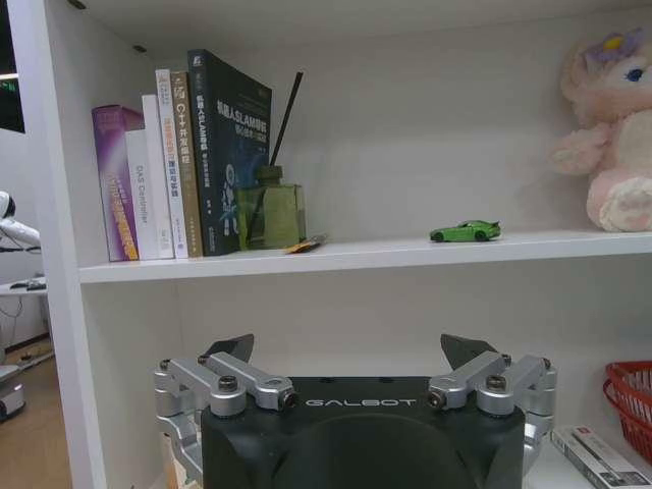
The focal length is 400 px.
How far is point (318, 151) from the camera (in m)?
0.67
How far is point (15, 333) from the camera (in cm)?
345.2
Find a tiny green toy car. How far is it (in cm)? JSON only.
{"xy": [466, 232], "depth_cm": 47.0}
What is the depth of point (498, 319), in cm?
67.2
